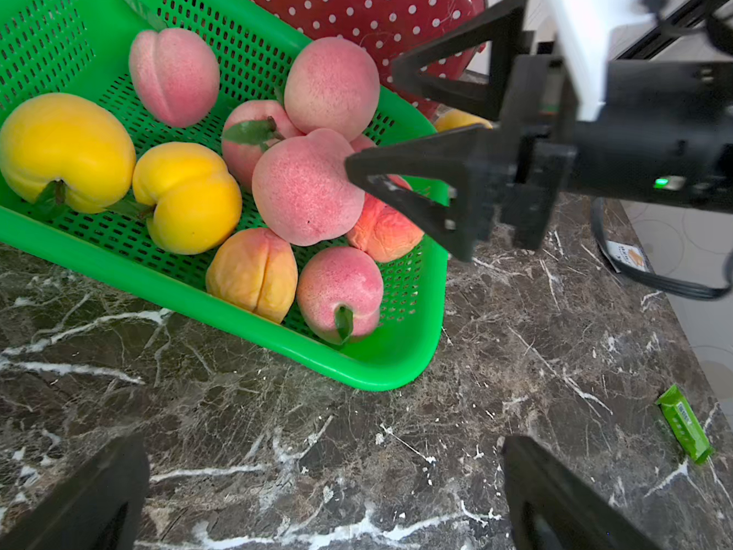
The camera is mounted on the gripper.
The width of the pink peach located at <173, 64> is 7.3 centimetres.
